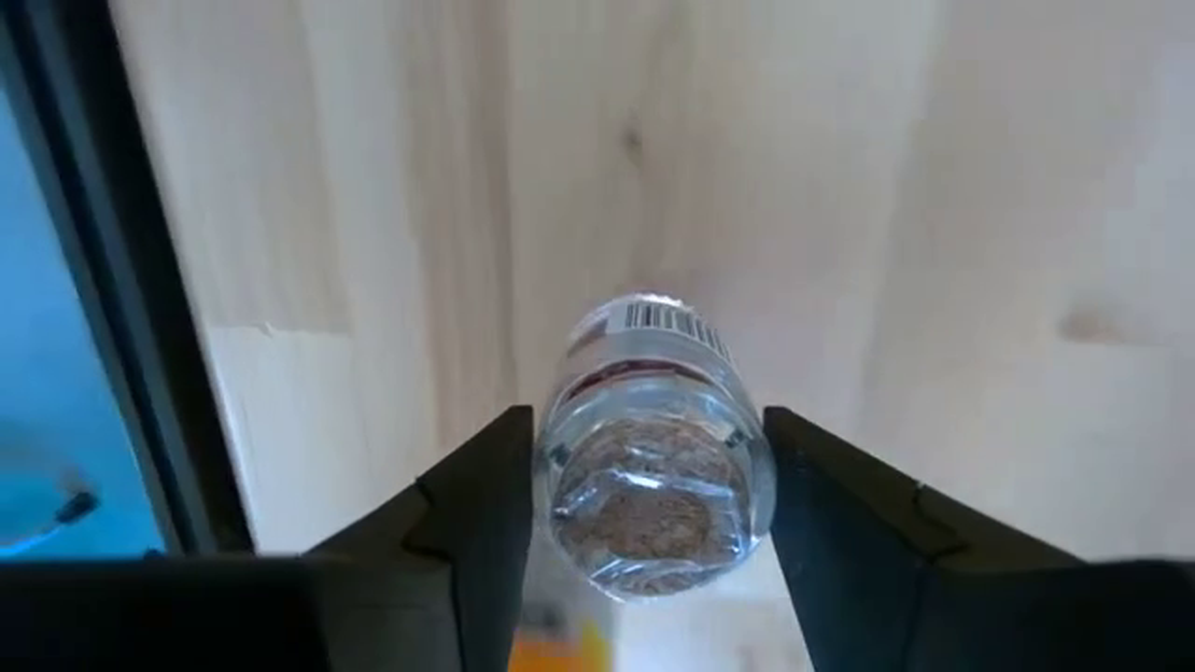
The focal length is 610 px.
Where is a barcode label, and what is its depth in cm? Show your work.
Position in the image: (641, 314)
Edges: (611, 312), (719, 338)
Size in pixels = √((719 - 611)² + (338 - 312)²) = 111 px
Physical size ≈ 2.2 cm
Distance from the camera = focal length · physical size / size in pixels = 610 · 2.2 / 111 = 12.1 cm
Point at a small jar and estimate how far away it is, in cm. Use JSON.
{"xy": [654, 469], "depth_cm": 8.7}
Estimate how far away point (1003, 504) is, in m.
0.17
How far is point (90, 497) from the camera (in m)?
1.30
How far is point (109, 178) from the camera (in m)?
0.16
